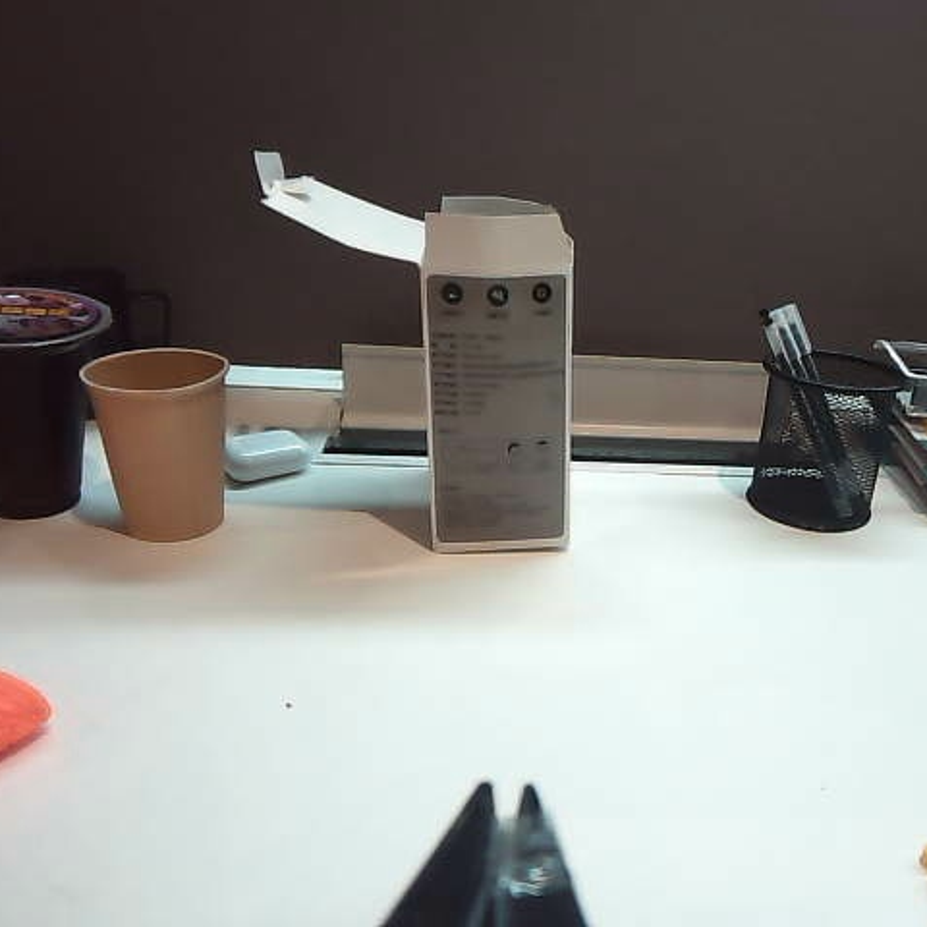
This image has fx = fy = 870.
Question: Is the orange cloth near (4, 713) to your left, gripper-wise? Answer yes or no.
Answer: yes

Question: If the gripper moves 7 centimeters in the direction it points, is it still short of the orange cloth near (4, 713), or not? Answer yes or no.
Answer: yes

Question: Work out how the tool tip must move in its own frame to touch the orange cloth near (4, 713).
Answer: left 21.8 centimeters, down 16.9 centimeters, forward 18.4 centimeters

